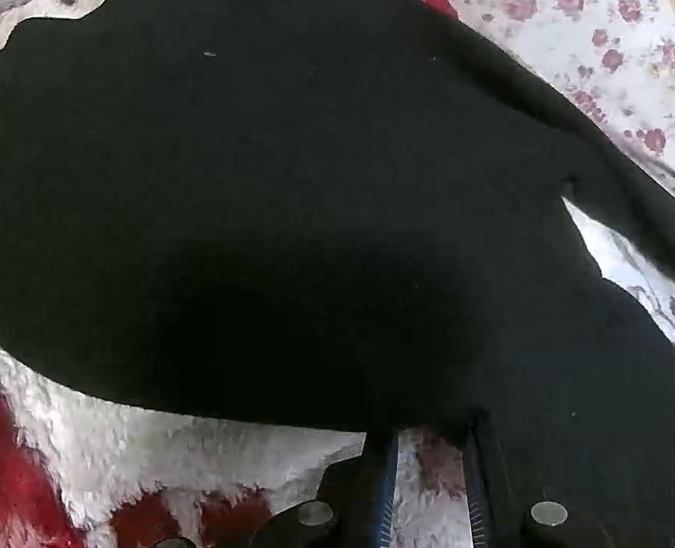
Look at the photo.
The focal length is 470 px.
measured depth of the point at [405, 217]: 179 mm
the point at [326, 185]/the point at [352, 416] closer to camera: The point at [352, 416]
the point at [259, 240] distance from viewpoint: 152 mm
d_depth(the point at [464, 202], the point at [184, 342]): 66 mm
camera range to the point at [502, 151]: 225 mm
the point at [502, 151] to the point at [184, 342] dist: 179 mm
